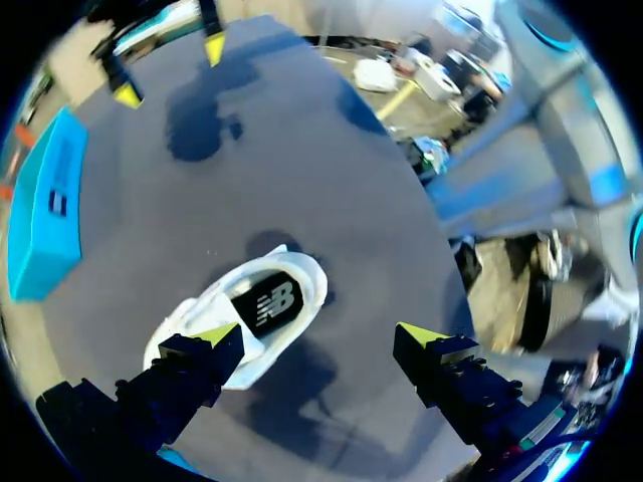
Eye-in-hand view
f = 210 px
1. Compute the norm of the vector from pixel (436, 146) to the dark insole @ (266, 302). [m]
About 1.058 metres.
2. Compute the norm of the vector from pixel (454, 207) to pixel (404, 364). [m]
About 0.652 metres.
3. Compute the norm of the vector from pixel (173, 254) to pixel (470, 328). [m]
About 0.537 metres.
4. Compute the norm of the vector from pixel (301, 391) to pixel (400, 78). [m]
About 2.348 metres.
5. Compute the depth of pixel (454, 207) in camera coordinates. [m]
About 0.575 metres.
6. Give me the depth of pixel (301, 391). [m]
About 0.254 metres.
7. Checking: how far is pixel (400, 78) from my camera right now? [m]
About 1.478 metres.
